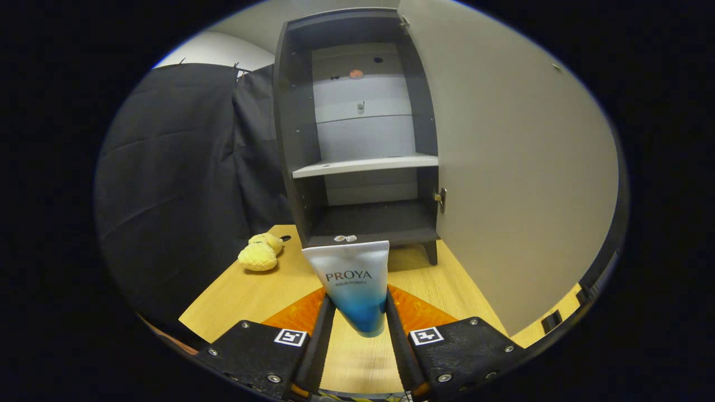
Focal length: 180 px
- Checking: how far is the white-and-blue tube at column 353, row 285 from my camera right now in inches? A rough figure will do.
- about 4 inches
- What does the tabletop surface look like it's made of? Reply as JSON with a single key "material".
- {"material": "wood"}
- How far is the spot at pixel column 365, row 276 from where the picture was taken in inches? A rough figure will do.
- about 4 inches
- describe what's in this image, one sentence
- A gripper holds a white-and-blue PROYA tube in front of an open, mostly empty cabinet on a light wood surface, with a yellow plush-looking item to the left and a dark curtain behind it.
